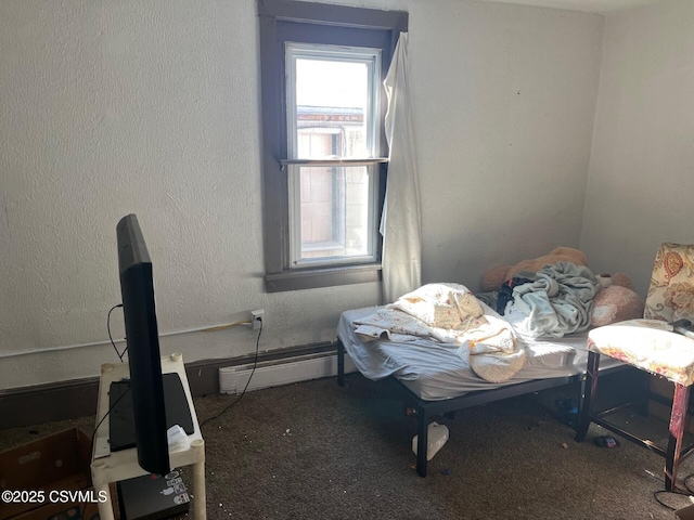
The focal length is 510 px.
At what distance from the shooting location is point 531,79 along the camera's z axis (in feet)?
10.2

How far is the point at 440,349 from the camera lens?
2332 millimetres

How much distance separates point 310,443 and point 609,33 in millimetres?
3024

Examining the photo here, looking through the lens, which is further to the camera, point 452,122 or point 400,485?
point 452,122

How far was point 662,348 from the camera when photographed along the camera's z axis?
2.04m

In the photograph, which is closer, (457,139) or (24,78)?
(24,78)

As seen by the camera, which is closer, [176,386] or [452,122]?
[176,386]

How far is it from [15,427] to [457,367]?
6.82 feet

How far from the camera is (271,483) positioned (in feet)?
6.77

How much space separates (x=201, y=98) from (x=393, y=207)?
3.77ft

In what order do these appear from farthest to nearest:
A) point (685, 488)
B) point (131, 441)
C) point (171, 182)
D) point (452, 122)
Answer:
1. point (452, 122)
2. point (171, 182)
3. point (685, 488)
4. point (131, 441)

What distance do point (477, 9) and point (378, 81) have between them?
72 cm

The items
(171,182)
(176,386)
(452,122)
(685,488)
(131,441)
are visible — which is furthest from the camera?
(452,122)

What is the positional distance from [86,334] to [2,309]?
364 millimetres

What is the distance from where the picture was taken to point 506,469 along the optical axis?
2160 millimetres

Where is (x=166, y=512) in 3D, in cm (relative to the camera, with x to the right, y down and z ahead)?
(-62, 87, 175)

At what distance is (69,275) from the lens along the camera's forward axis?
2.38 meters

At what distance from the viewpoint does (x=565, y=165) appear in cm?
332

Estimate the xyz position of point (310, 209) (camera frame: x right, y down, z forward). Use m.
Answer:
(-0.20, -0.28, 2.81)

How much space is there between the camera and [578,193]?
11.2ft

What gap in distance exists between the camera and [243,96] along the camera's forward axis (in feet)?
8.19

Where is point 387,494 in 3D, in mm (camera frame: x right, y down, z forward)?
(161, 931, 2010)

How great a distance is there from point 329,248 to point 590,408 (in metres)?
1.55
